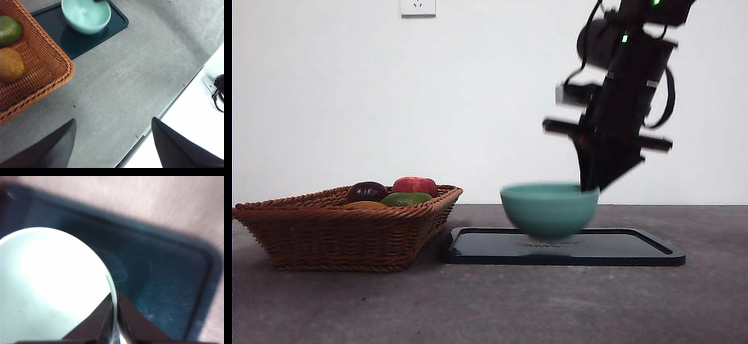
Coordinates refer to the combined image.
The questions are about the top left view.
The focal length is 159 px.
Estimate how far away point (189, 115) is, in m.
0.433
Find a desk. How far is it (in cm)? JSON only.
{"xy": [115, 77], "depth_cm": 41.5}
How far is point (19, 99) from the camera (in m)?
0.323
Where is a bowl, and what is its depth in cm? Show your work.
Location: (86, 14)
Opposite edges: (65, 17), (110, 17)
Apparent size = 110 - 65 = 45 px
Physical size: about 11.5 cm
Depth = focal length * physical size / apparent size = 159 * 11.5 / 45 = 40.6 cm
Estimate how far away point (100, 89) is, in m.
0.390
